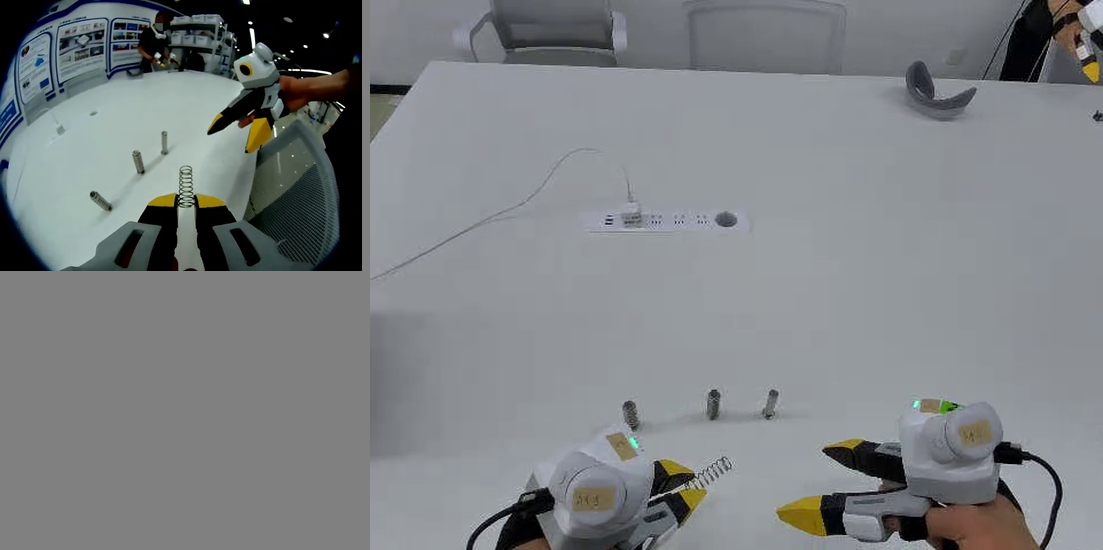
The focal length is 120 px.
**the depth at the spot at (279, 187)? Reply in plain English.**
18.6 centimeters.

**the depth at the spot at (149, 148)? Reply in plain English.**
28.4 centimeters.

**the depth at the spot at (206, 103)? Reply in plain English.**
55.5 centimeters.

